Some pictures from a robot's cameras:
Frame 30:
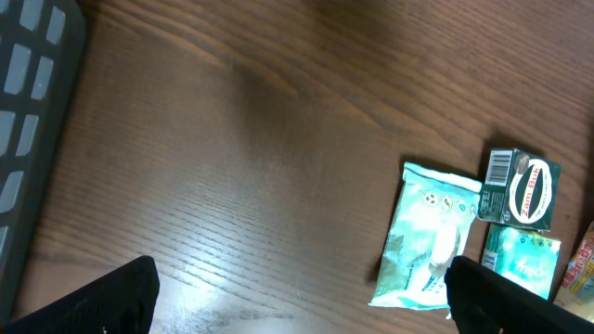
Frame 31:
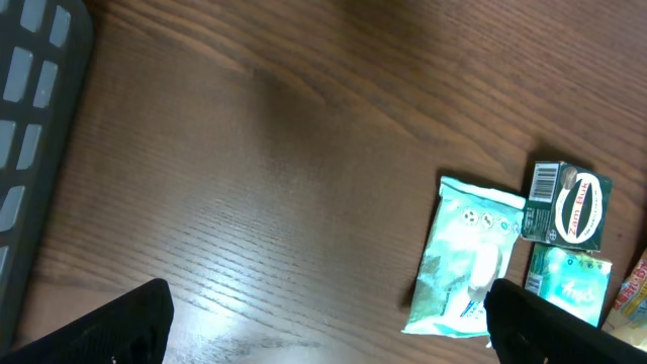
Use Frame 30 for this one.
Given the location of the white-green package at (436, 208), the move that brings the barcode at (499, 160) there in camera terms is 6.1 centimetres left, 3.9 centimetres down and 1.3 centimetres back.
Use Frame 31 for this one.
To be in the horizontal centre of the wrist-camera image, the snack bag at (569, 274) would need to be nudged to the left.
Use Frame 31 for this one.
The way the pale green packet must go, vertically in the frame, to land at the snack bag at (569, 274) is down.
